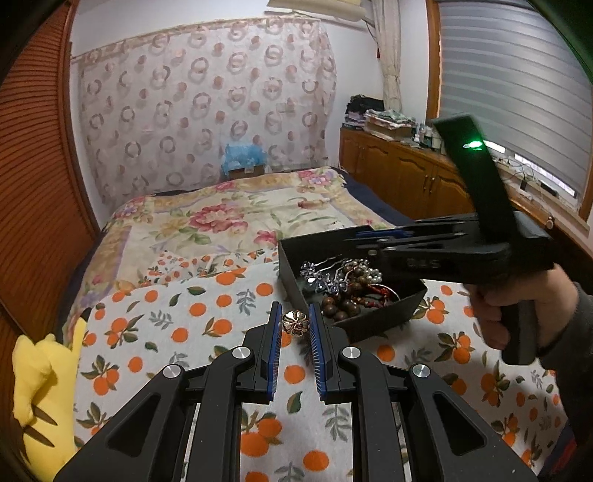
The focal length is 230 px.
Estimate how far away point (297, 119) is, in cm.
180.6
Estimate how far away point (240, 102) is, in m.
1.576
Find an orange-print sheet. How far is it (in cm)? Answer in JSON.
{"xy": [177, 319], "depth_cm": 24.0}
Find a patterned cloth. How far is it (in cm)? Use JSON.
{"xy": [207, 100], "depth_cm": 145.9}
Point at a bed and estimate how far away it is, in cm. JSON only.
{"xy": [237, 218], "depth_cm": 98.6}
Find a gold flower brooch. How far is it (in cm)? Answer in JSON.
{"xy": [294, 321], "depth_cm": 12.5}
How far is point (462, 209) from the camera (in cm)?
108.6
